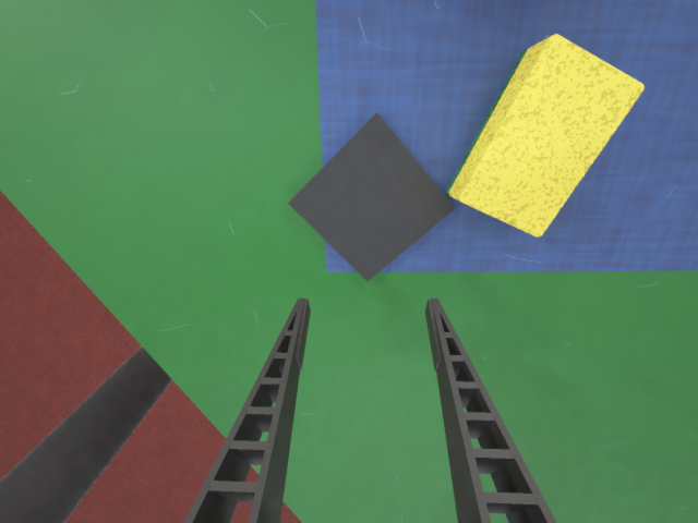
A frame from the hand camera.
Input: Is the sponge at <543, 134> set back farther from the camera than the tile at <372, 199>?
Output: No
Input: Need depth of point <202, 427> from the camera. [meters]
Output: About 1.391 m
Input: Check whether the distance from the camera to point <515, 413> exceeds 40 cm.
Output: No
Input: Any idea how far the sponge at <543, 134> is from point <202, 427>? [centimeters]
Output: About 168.3 cm
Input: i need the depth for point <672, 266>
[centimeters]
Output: About 21.9 cm
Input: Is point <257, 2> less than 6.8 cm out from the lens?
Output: No
